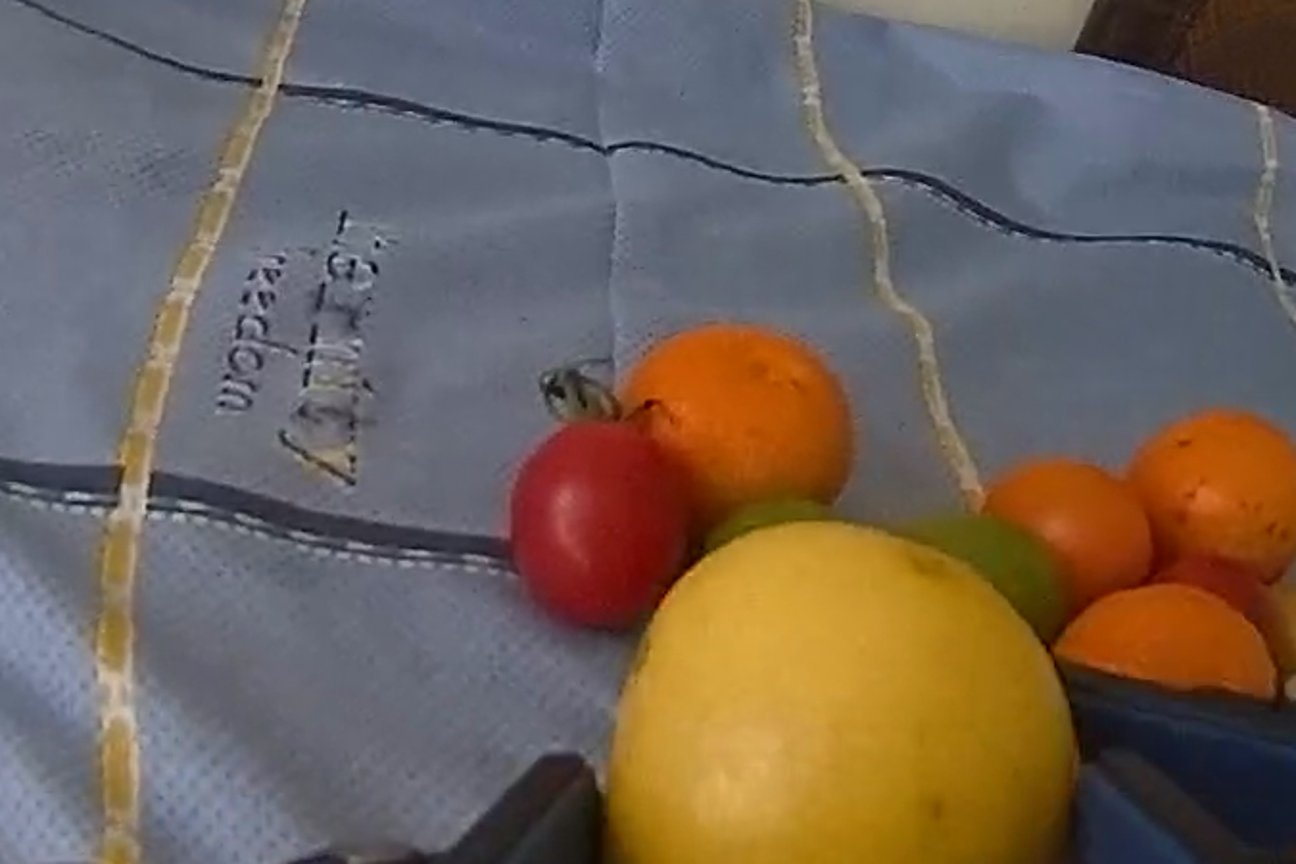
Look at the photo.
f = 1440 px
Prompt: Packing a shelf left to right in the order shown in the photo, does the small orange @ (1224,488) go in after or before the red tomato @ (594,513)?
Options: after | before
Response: after

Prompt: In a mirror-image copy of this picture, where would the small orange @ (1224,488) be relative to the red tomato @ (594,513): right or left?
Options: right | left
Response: left

